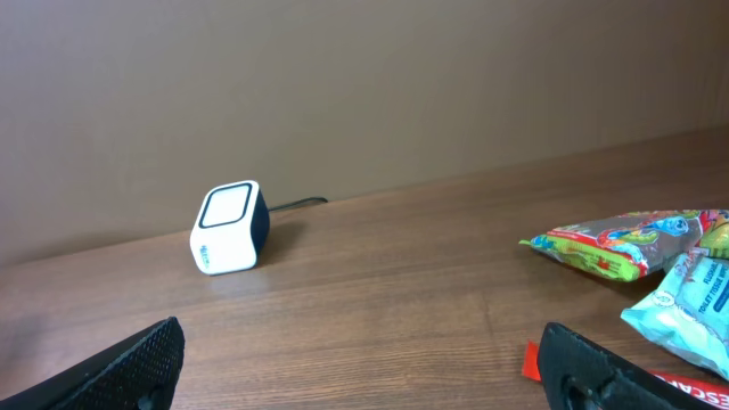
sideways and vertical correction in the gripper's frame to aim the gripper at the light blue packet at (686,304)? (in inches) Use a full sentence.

The sideways and vertical offset from the gripper's axis to the light blue packet at (686,304) is 9.0in right and 4.0in down.

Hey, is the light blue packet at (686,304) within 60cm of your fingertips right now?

Yes

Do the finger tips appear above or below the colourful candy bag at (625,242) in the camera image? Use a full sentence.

The finger tips appear below the colourful candy bag at (625,242) in the camera image.

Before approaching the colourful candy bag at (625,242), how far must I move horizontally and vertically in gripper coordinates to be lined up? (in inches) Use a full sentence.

The sideways and vertical offset from the gripper's axis to the colourful candy bag at (625,242) is 8.1in right and 3.0in down.

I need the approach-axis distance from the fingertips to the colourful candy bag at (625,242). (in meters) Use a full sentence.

Measured along the approach axis, the fingertips are short of the colourful candy bag at (625,242) by 0.179m.

